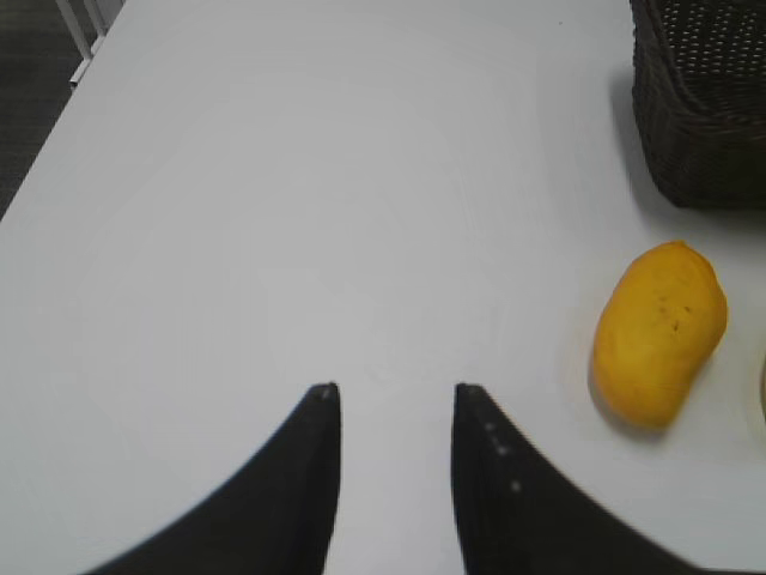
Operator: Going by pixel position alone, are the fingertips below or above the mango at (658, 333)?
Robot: below
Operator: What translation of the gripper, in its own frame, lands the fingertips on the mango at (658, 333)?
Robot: 0.147m right / 0.074m down / 0.191m forward
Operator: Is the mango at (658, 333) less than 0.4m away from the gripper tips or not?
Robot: yes
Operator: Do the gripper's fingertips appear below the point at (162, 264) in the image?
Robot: yes
